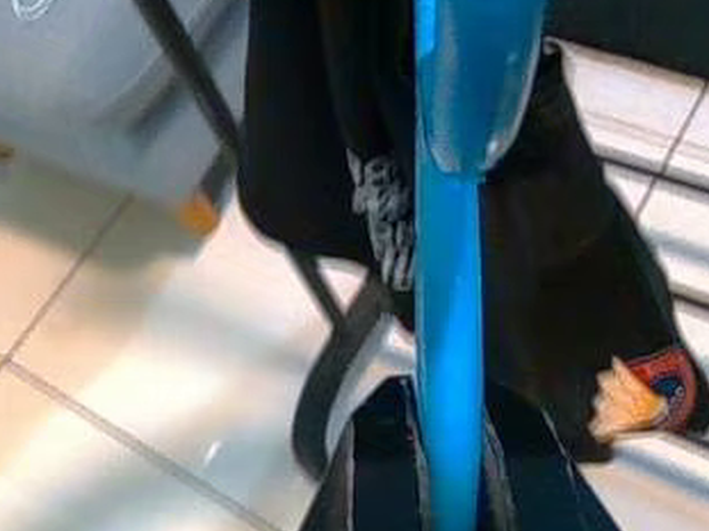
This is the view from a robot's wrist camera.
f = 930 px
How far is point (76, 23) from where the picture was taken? 30.6 inches
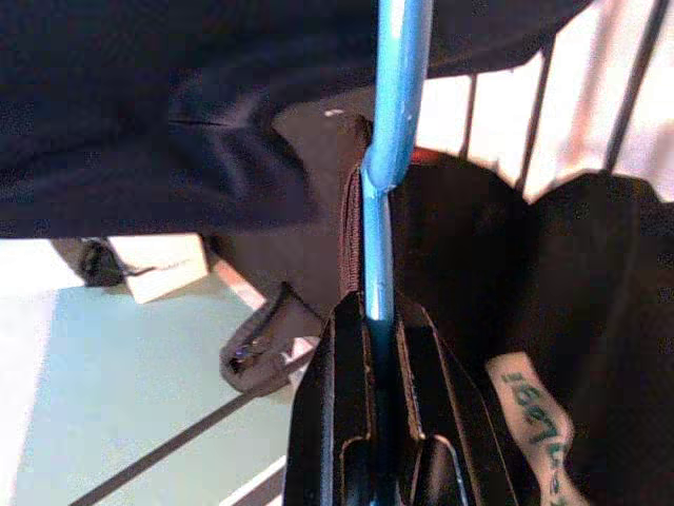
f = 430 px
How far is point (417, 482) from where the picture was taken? 2.6 inches
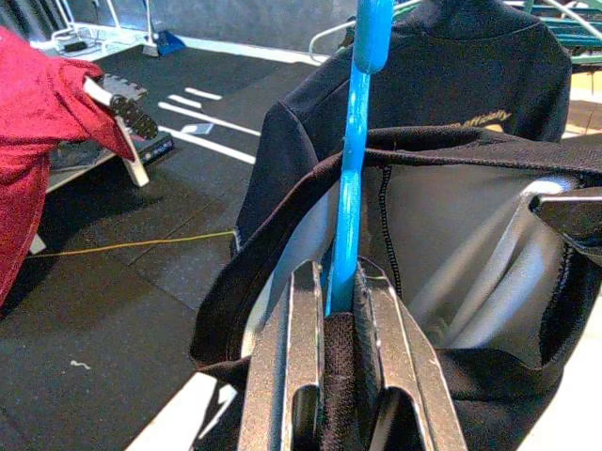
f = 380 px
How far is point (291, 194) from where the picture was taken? 5.8 inches
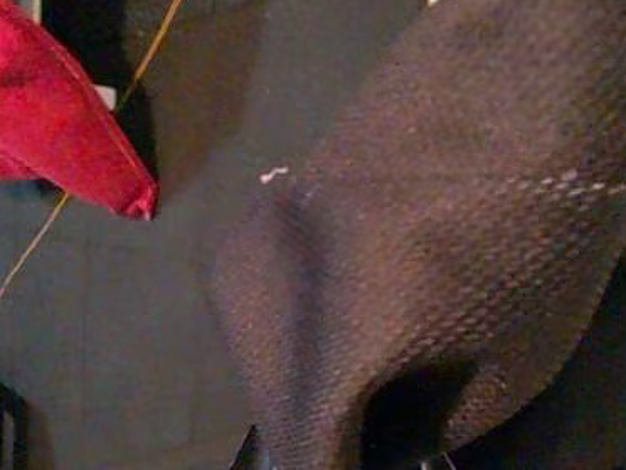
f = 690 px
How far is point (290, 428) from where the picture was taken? 2.6 inches
